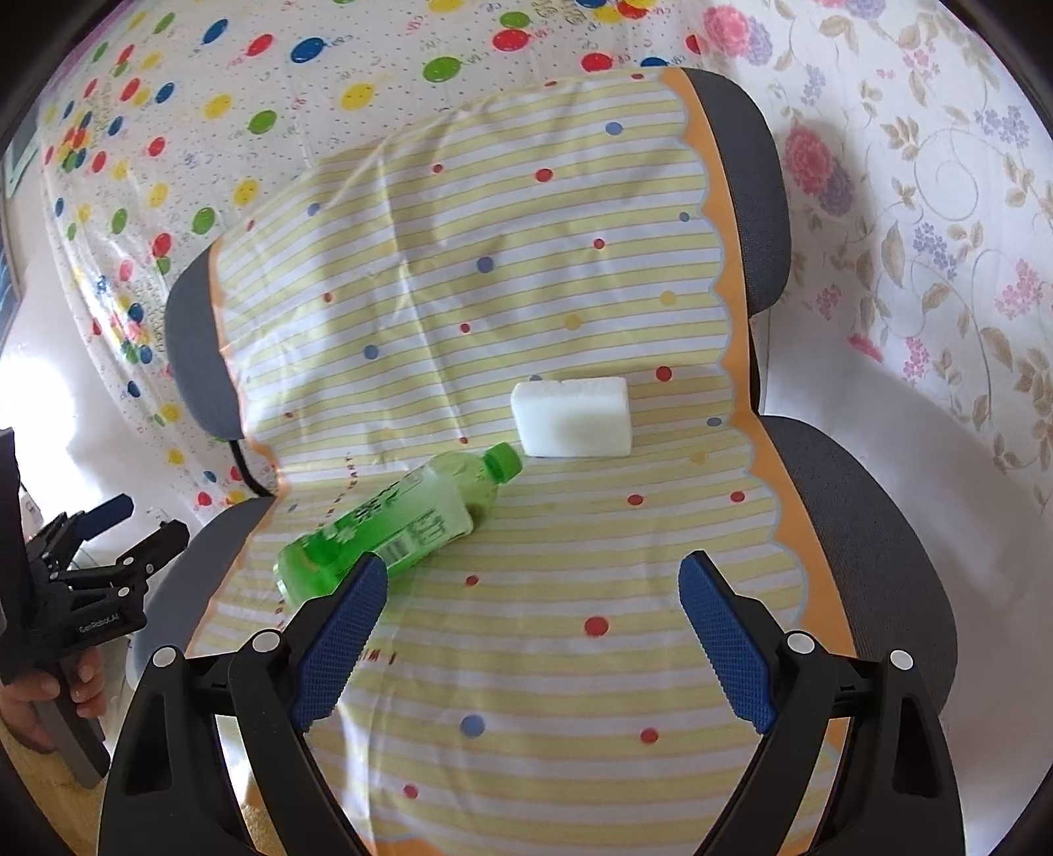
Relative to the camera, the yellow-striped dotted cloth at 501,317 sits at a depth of 35.5 cm.
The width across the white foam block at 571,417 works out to 7.4 cm.
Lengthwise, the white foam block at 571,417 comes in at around 10.3 cm.
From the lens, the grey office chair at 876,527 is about 20.8 cm away.
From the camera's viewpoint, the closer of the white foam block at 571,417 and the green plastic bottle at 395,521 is the green plastic bottle.
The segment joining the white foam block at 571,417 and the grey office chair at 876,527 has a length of 26.8 cm.
